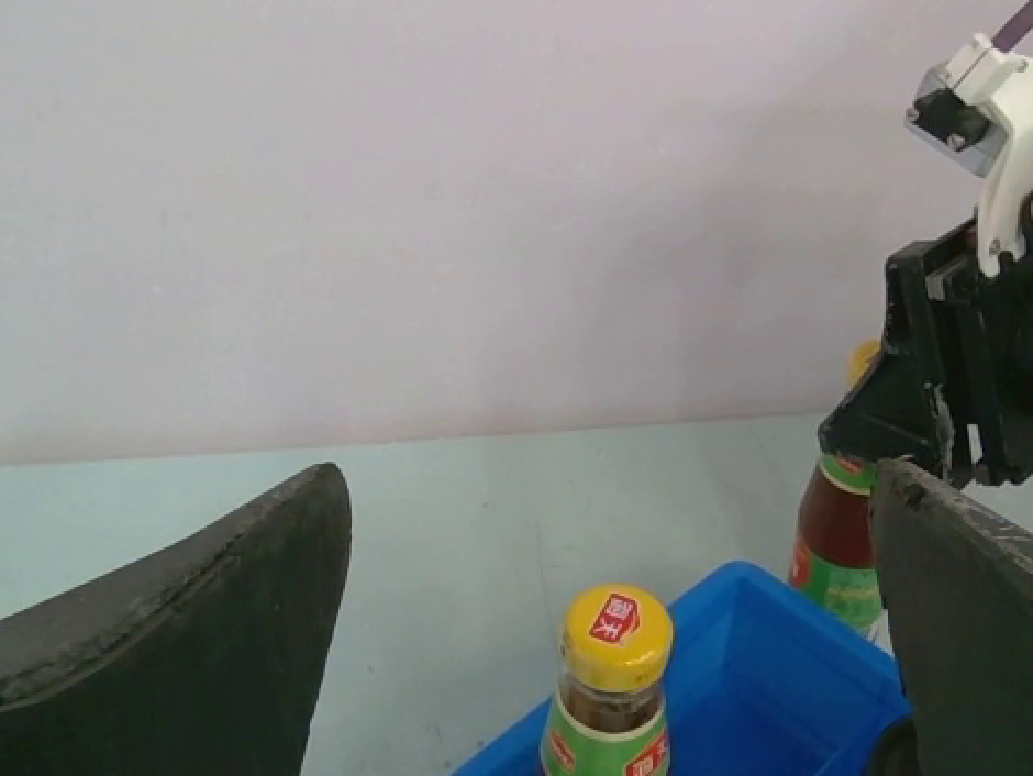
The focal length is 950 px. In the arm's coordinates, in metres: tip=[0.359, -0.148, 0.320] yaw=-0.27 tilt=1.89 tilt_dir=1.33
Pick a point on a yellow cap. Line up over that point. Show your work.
Yellow cap: pixel (618, 625)
Where the gripper would land: below the picture
Offset right in the picture ≈ 0.010 m
Offset up in the picture ≈ 0.077 m
Picture right, in the arm's axes = (cos(yaw), sin(yaw)) = (cos(-0.27), sin(-0.27)) = (0.964, -0.267)
Picture up, in the arm's axes = (-sin(yaw), cos(yaw)) = (0.267, 0.964)
Move = offset right × picture right + offset up × picture up = 0.010 × (0.964, -0.267) + 0.077 × (0.267, 0.964) = (0.030, 0.072) m
Goal = tip + move = (0.359, -0.148) + (0.030, 0.072) = (0.389, -0.076) m
Distance to move = √(0.030² + 0.072²) = 0.078 m
Already lined up (within 0.02 m)? 0.078 ≥ 0.02, so no
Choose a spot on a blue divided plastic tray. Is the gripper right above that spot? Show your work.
Blue divided plastic tray: pixel (787, 700)
Where the gripper would land: below the picture
Offset right in the picture ≈ 0.105 m
Offset up in the picture ≈ 0.186 m
Picture right, in the arm's axes = (cos(yaw), sin(yaw)) = (cos(-0.27), sin(-0.27)) = (0.964, -0.267)
Picture up, in the arm's axes = (-sin(yaw), cos(yaw)) = (0.267, 0.964)
Move = offset right × picture right + offset up × picture up = 0.105 × (0.964, -0.267) + 0.186 × (0.267, 0.964) = (0.151, 0.151) m
Goal = tip + move = (0.359, -0.148) + (0.151, 0.151) = (0.510, 0.003) m
Distance to move = √(0.151² + 0.151²) = 0.214 m
Lined up (within 0.02 m)? 0.214 ≥ 0.02, so no
